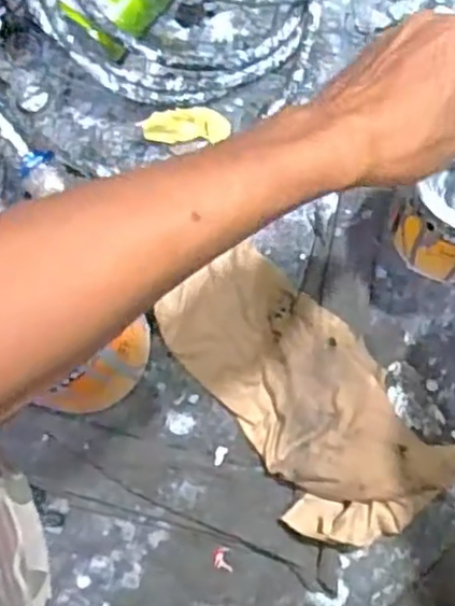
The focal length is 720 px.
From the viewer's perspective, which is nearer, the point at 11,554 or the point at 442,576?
the point at 11,554

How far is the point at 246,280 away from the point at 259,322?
1.55 inches

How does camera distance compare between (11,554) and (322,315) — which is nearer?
(11,554)

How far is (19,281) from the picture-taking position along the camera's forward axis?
0.766 feet

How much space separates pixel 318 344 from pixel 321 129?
0.319 m

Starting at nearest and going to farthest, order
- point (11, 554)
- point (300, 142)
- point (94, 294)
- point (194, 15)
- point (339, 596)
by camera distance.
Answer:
1. point (94, 294)
2. point (300, 142)
3. point (11, 554)
4. point (339, 596)
5. point (194, 15)

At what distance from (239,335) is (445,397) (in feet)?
0.602

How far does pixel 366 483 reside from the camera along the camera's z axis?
568 millimetres

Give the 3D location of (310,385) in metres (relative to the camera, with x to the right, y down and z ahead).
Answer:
(0.068, 0.068, 0.598)

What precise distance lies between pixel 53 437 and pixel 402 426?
0.952 ft

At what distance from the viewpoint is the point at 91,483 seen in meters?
0.614

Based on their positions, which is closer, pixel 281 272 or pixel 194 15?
pixel 281 272

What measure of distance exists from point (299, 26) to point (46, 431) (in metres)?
0.440

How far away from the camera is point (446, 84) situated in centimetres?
32.6

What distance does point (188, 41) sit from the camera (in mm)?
713

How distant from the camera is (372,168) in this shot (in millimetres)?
323

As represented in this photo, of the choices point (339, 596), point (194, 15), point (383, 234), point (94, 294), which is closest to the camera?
point (94, 294)

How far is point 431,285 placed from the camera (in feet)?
2.082

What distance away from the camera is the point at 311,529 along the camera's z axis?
22.69 inches

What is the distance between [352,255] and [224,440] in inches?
7.66

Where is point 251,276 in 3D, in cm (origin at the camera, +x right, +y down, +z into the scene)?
(2.1, -2.4, 63.3)

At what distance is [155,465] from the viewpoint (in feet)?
2.006

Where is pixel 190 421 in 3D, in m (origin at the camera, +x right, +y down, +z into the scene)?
(-0.030, 0.098, 0.612)
